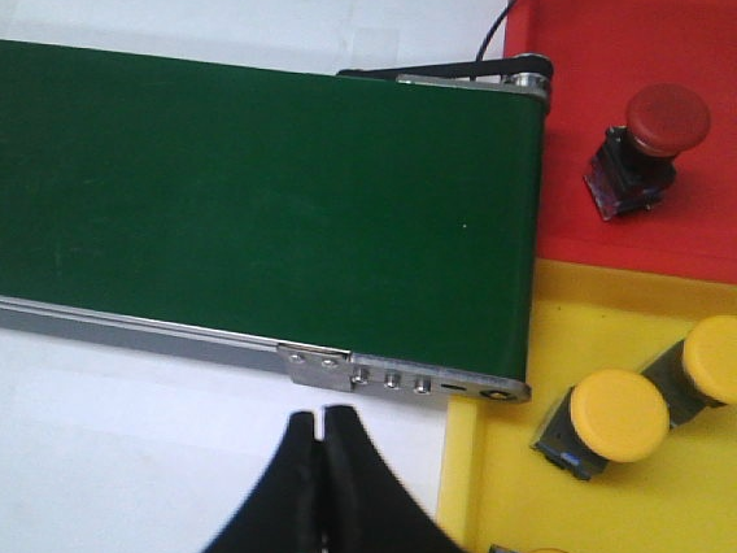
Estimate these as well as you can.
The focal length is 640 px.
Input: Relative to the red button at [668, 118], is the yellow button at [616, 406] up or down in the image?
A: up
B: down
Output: B
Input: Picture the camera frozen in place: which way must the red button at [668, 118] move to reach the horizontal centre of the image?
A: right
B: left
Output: B
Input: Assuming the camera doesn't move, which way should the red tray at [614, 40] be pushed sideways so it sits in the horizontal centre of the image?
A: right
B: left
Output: B
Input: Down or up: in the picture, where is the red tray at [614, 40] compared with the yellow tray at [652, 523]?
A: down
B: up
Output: B
